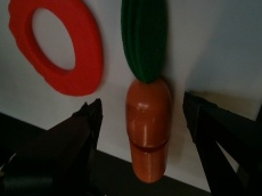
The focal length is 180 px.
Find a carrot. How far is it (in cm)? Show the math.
Position in the image: (148, 127)
Edges: (127, 130), (170, 130)
Size in the image = 170 - 127 = 43 px
Real size ~ 3.5 cm
Depth = focal length * real size / size in the image = 180 * 3.5 / 43 = 14.7 cm
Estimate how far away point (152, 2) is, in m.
0.12
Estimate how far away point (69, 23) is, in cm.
15.5
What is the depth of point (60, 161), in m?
0.08
